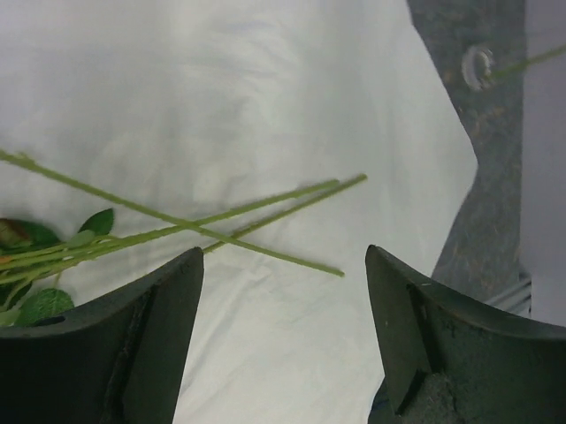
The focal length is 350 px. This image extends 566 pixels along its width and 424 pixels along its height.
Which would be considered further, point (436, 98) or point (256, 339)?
point (436, 98)

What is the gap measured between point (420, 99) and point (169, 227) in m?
0.365

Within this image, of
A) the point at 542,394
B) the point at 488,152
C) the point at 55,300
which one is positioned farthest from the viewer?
the point at 488,152

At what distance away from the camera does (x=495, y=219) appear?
613 millimetres

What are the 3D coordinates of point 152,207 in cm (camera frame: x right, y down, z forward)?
(-10.3, -0.5, 26.3)

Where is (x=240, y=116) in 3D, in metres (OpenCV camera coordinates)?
(-0.041, -0.085, 0.301)

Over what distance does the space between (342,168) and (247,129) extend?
125 mm

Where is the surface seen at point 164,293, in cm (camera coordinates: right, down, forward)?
(-3.7, 2.4, 10.2)

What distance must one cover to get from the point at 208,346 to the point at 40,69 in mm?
240

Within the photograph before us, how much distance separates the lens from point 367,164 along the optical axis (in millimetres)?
405

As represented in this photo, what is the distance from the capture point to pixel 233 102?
297mm

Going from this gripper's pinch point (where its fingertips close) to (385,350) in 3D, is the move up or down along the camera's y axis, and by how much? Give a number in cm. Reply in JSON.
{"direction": "down", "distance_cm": 3.0}

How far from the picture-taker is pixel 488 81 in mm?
544

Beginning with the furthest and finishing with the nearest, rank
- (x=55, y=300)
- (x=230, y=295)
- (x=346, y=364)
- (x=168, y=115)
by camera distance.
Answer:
(x=346, y=364)
(x=230, y=295)
(x=168, y=115)
(x=55, y=300)

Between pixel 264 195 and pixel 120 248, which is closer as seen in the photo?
pixel 120 248

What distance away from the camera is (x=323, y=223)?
0.369 meters

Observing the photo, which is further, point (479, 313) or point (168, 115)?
point (168, 115)

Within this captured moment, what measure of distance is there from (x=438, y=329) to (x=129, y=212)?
0.233m

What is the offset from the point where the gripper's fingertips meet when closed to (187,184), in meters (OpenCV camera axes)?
(-0.079, -0.042, 0.128)

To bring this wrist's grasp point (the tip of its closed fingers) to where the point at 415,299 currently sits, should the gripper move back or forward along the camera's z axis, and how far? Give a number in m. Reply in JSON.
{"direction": "back", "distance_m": 0.056}

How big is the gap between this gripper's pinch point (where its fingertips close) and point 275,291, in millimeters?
196

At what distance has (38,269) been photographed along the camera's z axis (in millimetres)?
205

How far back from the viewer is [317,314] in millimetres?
371

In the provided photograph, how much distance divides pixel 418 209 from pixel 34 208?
1.388ft

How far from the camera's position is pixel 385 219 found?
1.411 ft

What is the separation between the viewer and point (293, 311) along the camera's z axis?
1.154ft

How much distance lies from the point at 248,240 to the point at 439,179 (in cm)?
32.1
